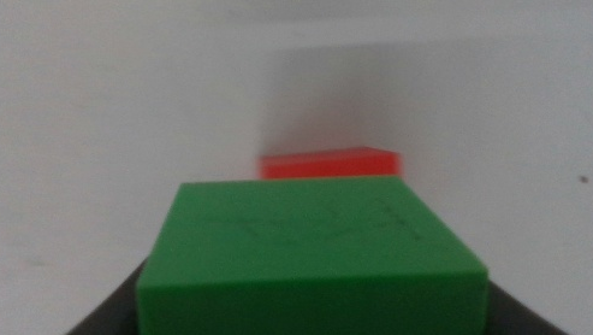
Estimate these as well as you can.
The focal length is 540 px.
Judging by eye, the red cube near <327, 164> is 9.1 in from the camera.
The spot at pixel <472, 268> has a depth from the camera of 3.6 in.
Between the spot at pixel <428, 157> and the green cube near <312, 270>, the one more in the foreground is the green cube near <312, 270>.
The 3D distance between the green cube near <312, 270> and the red cube near <327, 164> comes to 5.8 in.
